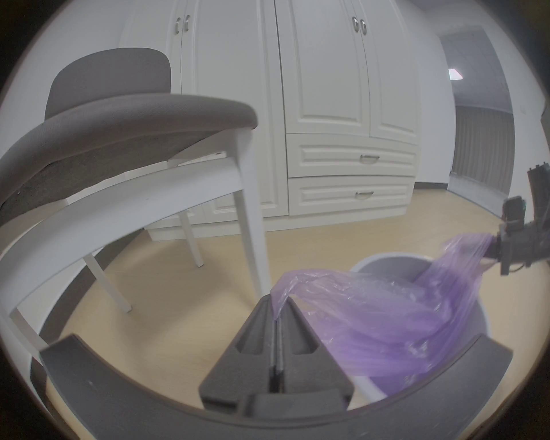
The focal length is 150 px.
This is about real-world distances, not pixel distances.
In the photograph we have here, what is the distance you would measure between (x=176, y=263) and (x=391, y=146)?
1151mm

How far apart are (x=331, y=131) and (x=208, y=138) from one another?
0.55m

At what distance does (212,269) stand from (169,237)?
40.4cm

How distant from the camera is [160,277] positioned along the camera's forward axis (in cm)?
47.9

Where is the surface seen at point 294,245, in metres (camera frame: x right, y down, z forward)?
(0.087, 0.108, 0.635)

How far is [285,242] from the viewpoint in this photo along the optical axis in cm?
65.7

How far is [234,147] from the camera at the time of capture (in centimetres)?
14.8

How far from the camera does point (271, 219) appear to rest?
721 mm

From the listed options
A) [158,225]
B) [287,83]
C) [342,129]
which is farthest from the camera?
[158,225]

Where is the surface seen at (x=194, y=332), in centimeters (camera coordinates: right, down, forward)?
(-21.2, 29.7, 30.4)

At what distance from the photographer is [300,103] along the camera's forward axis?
1.593 feet

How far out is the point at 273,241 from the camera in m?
0.67

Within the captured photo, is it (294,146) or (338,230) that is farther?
(338,230)

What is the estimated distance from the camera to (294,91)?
0.46 metres

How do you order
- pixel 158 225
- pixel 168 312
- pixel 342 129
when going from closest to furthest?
pixel 168 312
pixel 342 129
pixel 158 225

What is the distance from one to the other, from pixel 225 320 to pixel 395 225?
914 mm

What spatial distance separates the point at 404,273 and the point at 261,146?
0.59 m

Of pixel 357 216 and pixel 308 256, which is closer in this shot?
pixel 308 256

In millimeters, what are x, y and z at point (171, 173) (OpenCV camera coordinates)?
(-86, -40, 106)

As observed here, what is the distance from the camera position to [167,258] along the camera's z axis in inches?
23.06

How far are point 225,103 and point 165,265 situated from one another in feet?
2.25

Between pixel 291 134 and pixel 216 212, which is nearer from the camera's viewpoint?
pixel 291 134

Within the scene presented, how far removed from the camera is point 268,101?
1.553 ft
